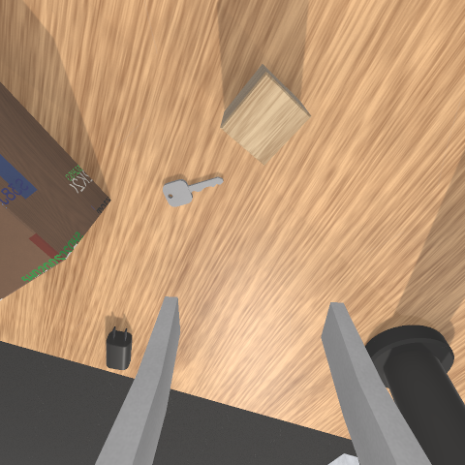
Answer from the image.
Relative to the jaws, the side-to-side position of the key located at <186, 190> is 46 mm to the left.
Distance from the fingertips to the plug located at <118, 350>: 288 mm.
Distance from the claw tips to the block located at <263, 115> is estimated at 123 mm.
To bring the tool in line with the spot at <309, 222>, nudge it right.
